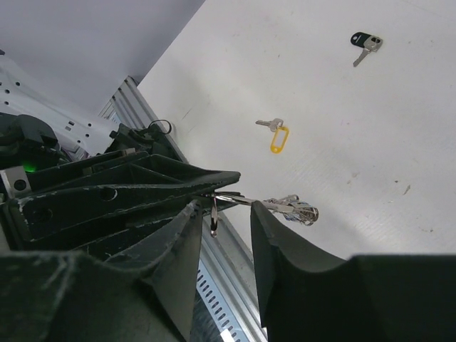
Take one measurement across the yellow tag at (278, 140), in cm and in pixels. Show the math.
True size ~ 4.8 cm
Endpoints: (274, 153), (284, 127)
Size in pixels = sqrt((284 - 274)**2 + (153 - 127)**2) = 28 px
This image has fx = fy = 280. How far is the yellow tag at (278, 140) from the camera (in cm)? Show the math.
Depth = focal length * true size / size in pixels = 280 * 4.8 / 28 = 48.0 cm
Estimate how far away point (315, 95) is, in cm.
46.4
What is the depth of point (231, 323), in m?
0.450
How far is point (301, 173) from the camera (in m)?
0.446
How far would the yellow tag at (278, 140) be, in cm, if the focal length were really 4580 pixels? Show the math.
Depth = focal length * true size / size in pixels = 4580 * 4.8 / 28 = 785.1 cm
